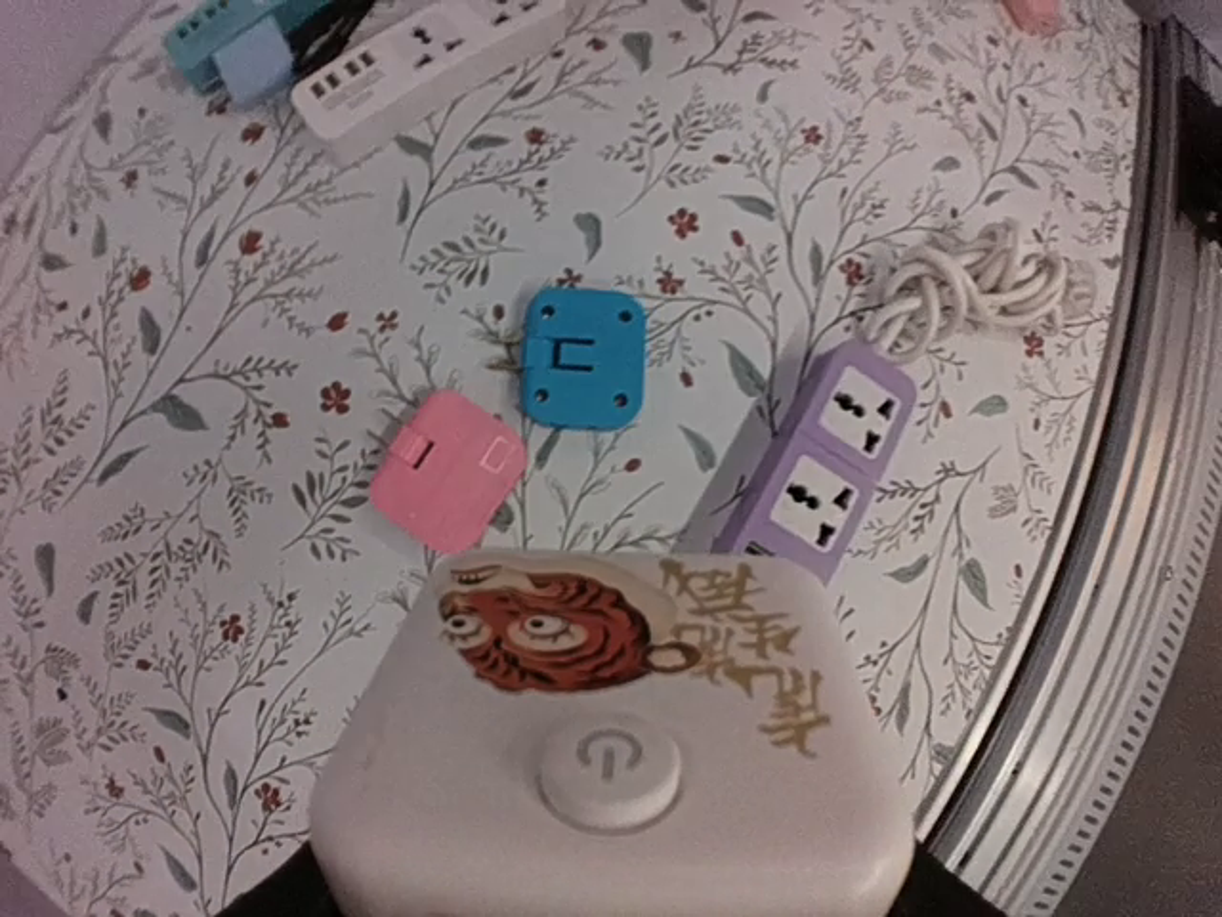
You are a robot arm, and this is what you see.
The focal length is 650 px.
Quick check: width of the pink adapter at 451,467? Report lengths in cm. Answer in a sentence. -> In reality, the pink adapter at 451,467 is 5.7 cm wide.
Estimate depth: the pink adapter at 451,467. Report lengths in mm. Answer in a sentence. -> The pink adapter at 451,467 sits 284 mm from the camera.
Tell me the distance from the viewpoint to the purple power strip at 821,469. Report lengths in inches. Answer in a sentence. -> Looking through the camera, the purple power strip at 821,469 is about 11.2 in away.
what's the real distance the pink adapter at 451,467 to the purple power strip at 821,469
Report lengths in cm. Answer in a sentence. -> The direct distance between the pink adapter at 451,467 and the purple power strip at 821,469 works out to 16.6 cm.
